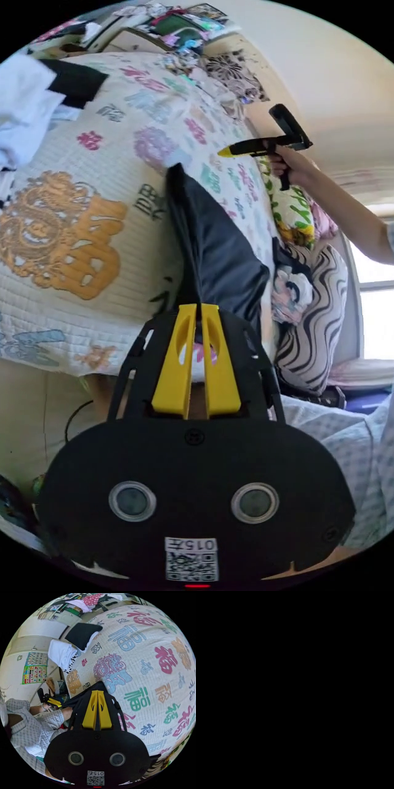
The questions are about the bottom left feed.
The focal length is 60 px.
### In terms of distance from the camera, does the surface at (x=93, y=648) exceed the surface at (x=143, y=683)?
yes

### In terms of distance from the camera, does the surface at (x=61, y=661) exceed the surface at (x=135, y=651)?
yes

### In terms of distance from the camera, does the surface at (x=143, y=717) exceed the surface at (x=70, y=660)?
no

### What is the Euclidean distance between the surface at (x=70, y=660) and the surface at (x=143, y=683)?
I'd say 418 millimetres.

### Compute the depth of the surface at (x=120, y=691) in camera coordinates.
Around 223 millimetres.

